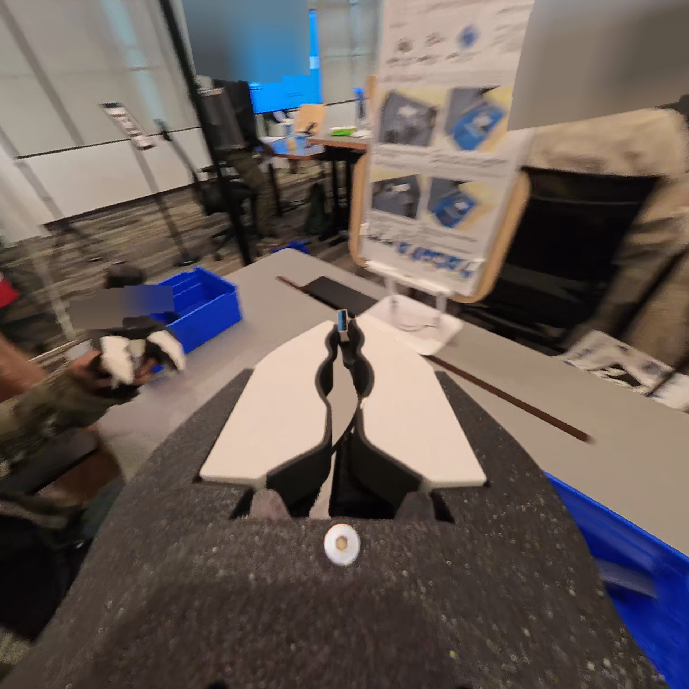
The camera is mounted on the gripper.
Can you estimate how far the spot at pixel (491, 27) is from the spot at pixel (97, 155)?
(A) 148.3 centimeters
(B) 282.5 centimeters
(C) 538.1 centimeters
C
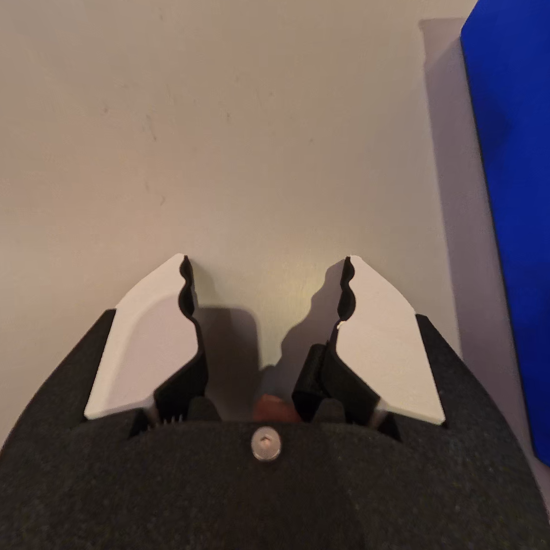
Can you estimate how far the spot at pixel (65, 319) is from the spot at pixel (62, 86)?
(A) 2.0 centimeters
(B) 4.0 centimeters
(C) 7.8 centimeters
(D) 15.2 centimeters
D
